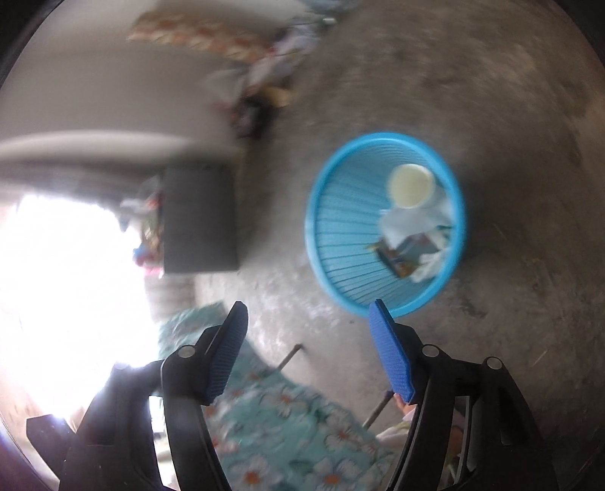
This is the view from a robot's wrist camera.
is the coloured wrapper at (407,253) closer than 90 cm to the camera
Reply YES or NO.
YES
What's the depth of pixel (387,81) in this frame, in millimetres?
464 mm
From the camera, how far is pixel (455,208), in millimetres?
191 mm
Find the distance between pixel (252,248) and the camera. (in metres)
1.026 m
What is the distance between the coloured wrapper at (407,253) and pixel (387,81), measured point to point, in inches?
17.9 in
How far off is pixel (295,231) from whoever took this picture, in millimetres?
775 mm
